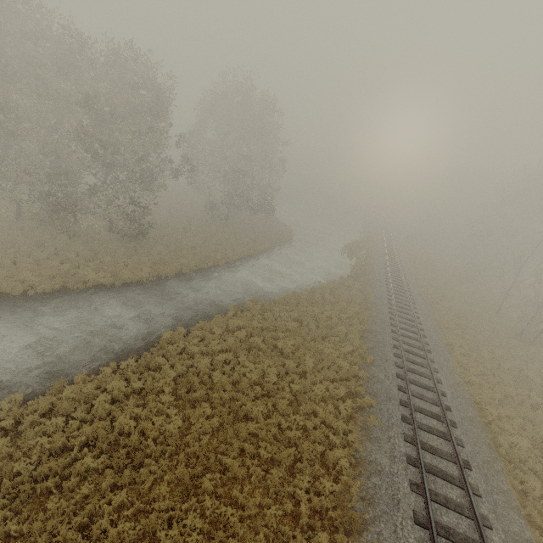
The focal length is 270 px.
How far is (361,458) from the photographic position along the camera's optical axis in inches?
400

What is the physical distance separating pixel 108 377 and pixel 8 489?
434 cm

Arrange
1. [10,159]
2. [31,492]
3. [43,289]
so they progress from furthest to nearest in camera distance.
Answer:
1. [10,159]
2. [43,289]
3. [31,492]

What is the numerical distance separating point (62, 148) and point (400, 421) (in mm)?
27911

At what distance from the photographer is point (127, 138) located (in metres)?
19.4

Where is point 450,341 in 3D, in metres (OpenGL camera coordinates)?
(13.20, -5.15, -19.97)

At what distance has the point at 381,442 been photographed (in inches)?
427

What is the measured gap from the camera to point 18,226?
74.1ft

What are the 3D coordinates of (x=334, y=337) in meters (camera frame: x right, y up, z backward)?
(3.96, -4.12, -17.02)

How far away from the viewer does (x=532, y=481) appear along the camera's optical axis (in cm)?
1068

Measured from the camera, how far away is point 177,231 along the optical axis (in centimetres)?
3059

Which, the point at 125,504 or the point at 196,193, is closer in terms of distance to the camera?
the point at 125,504

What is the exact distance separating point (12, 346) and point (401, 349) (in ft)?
66.2

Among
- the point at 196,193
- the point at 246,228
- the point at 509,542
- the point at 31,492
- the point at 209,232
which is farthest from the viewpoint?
the point at 196,193

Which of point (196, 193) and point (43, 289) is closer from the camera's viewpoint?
point (43, 289)

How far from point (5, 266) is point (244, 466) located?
18.5 metres

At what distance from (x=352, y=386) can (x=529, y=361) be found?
17.5 meters

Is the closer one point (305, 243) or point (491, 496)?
point (491, 496)
